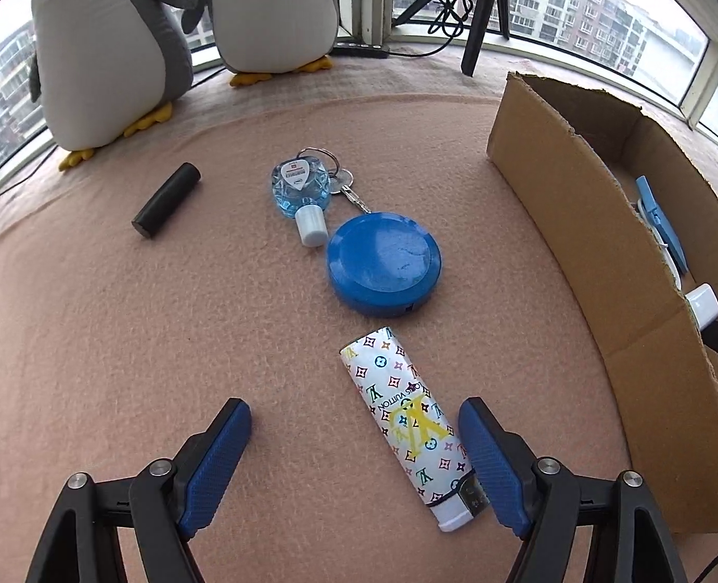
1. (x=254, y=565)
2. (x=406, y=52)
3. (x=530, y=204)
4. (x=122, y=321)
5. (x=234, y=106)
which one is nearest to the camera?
(x=254, y=565)

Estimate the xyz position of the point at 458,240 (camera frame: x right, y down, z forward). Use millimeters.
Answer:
(50, -26, 153)

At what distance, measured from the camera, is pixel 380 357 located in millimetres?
111

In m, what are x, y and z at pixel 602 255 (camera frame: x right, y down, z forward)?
(0.106, -0.018, 0.110)

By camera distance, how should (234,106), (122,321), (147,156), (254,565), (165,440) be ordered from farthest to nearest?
(234,106) > (147,156) > (122,321) > (165,440) > (254,565)

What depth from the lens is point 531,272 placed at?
0.145m

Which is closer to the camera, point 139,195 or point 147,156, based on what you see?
point 139,195

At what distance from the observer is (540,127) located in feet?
0.412

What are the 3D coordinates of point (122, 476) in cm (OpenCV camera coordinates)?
(-10.6, 8.0, 9.5)

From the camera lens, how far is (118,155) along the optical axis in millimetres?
211

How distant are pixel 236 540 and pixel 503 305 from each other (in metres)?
0.151

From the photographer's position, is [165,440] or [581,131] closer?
[165,440]

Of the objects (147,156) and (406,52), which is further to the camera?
(406,52)

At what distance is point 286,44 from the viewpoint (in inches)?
8.86

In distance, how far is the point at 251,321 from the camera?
13.2cm

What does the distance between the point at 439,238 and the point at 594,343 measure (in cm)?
9.6

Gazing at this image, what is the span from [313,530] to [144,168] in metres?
0.256

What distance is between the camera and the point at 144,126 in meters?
0.227

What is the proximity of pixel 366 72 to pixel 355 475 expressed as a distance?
32.4 cm

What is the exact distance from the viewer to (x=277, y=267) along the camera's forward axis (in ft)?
0.477

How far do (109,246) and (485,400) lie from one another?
0.740 feet

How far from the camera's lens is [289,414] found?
0.113 metres

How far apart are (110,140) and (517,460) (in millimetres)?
382
